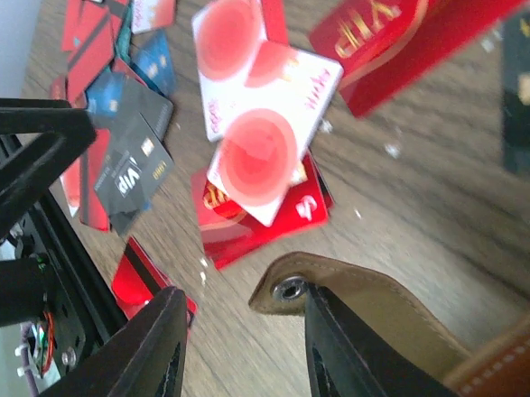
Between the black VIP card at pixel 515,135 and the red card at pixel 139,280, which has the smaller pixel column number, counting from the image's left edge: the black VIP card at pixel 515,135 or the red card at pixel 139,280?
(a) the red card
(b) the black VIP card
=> (a) the red card
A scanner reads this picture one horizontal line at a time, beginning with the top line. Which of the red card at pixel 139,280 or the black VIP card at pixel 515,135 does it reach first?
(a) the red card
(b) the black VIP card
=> (b) the black VIP card
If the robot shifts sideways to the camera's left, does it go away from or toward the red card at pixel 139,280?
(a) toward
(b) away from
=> (a) toward
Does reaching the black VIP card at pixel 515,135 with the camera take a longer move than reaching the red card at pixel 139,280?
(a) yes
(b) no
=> (b) no
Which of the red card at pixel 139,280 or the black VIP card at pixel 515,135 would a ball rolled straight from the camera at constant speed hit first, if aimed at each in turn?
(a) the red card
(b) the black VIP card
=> (b) the black VIP card
